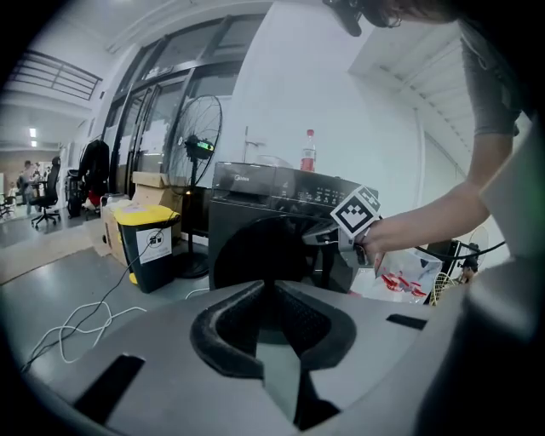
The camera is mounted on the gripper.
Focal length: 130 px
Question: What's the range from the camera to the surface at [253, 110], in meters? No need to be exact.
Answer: 1.00m

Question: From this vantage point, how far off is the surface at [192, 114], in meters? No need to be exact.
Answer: 1.31m

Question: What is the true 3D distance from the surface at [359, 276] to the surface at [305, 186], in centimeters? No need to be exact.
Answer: 96cm

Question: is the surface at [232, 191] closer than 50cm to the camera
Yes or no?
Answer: yes

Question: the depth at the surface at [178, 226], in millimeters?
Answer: 1333mm

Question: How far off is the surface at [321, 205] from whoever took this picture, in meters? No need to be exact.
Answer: 0.38m

